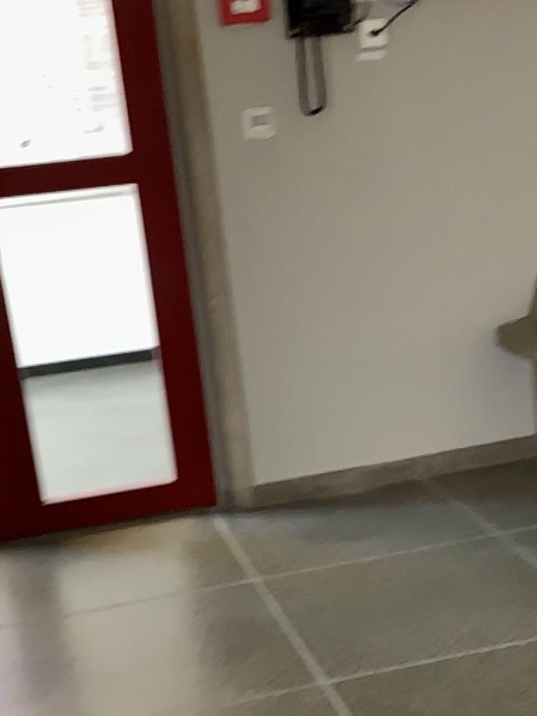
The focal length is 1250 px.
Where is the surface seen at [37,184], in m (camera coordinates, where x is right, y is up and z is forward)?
(-0.66, 0.49, 3.67)

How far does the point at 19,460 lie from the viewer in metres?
3.77

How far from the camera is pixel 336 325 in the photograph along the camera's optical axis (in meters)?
3.91

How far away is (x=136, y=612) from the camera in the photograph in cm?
311

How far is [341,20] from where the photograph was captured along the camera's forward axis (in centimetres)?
372

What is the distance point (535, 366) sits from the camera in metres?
3.75

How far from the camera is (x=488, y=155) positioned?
3918 mm

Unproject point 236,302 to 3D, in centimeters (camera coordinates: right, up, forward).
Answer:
(-10, 17, 382)

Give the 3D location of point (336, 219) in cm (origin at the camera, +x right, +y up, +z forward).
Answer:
(21, 42, 385)

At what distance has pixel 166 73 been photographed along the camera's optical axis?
146 inches

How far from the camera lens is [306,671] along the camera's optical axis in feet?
8.76

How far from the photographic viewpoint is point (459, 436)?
13.3 ft
